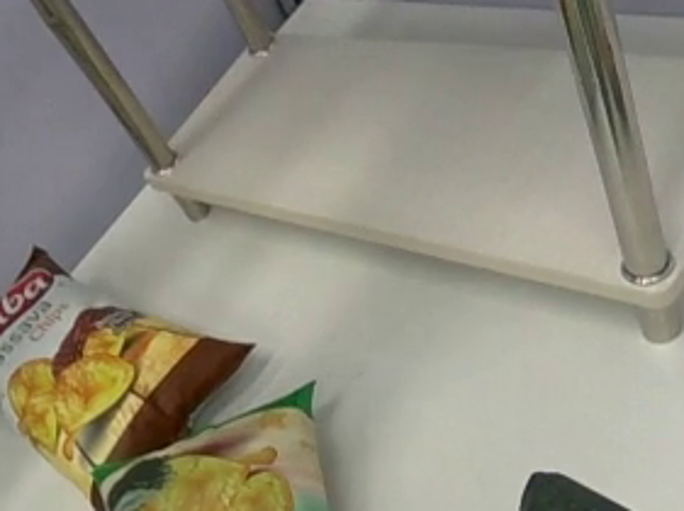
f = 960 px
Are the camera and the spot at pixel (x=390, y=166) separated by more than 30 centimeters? Yep.
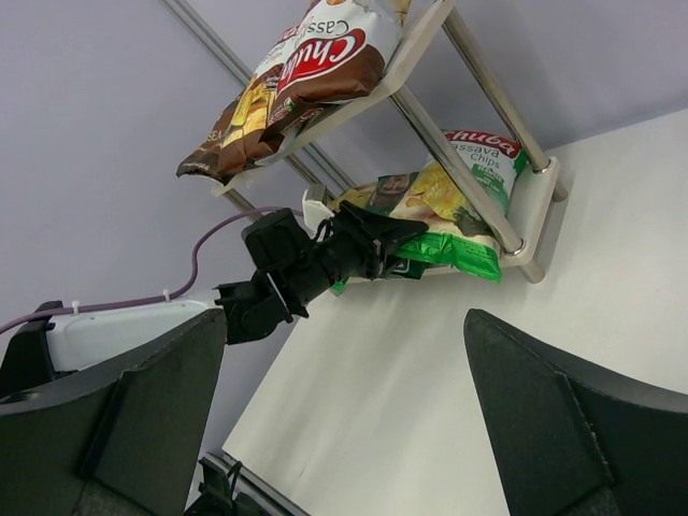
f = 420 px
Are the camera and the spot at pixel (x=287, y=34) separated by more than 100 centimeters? Nope.
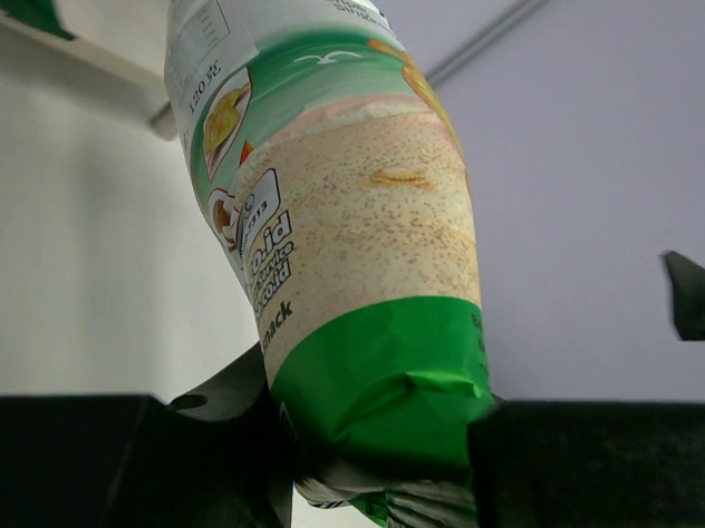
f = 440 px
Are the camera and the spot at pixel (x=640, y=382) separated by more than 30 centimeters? Yep.
